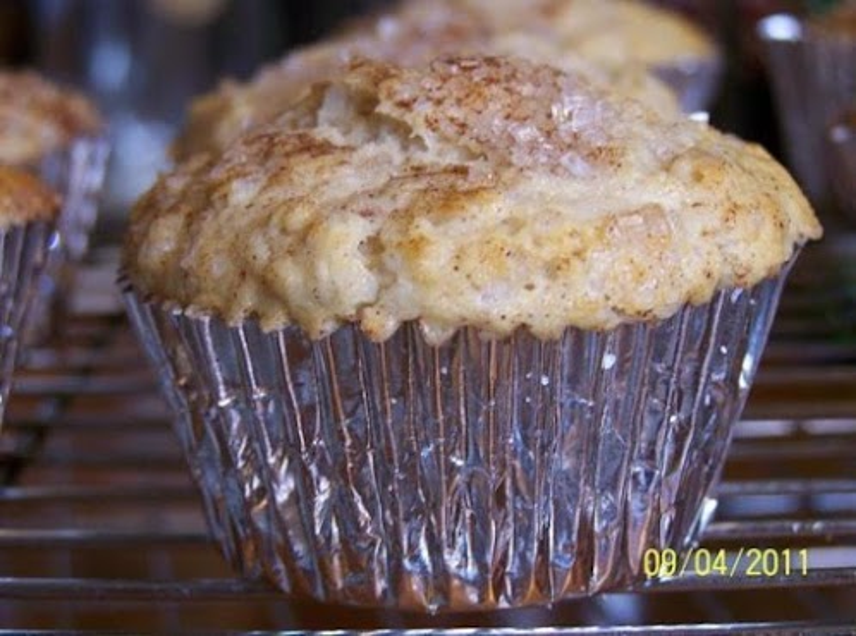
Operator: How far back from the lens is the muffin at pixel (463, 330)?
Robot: about 23.5 cm
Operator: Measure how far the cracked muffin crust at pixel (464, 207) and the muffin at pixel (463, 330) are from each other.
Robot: about 1.3 cm
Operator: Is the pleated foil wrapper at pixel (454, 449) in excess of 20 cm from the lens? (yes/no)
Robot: yes
